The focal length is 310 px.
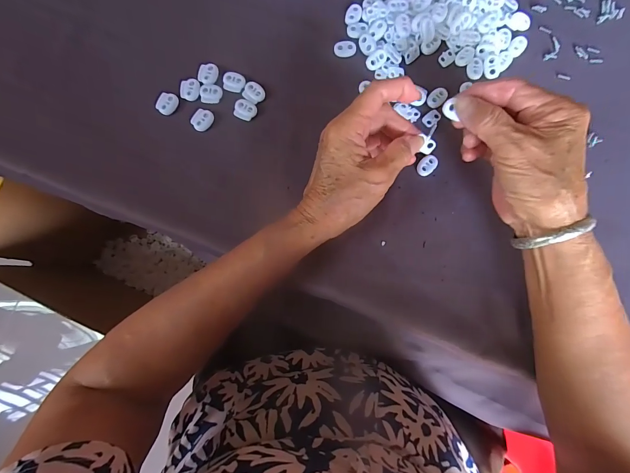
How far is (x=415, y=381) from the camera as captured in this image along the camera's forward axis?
35.3 centimetres

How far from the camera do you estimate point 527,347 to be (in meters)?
0.284

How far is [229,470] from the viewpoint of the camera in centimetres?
20.8

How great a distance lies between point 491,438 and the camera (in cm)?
35.3

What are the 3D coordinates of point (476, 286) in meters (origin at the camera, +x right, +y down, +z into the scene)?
(0.150, 0.046, 0.292)

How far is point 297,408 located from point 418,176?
9.56 inches

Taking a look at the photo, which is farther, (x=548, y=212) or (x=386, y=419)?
(x=386, y=419)

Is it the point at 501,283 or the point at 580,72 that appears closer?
the point at 501,283

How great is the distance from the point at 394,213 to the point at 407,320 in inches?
3.99

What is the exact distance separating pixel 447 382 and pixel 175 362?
0.279m

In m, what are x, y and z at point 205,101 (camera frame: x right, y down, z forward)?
(-0.111, -0.136, 0.316)

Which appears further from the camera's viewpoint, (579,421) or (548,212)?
(579,421)

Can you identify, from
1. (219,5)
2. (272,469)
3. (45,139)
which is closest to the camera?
(272,469)

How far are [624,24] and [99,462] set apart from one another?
1.951 feet

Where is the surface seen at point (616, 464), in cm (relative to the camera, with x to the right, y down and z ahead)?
(22.5, 17.0, 23.4)

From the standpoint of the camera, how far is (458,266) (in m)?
0.297

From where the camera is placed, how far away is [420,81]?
31.9 centimetres

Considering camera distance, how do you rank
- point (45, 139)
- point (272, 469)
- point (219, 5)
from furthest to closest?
point (219, 5) → point (45, 139) → point (272, 469)

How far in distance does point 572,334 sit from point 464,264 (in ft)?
0.304

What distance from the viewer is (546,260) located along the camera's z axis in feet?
0.781

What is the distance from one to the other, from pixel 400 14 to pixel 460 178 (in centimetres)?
17.6

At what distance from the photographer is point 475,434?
1.120 ft

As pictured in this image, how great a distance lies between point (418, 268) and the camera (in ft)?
0.969
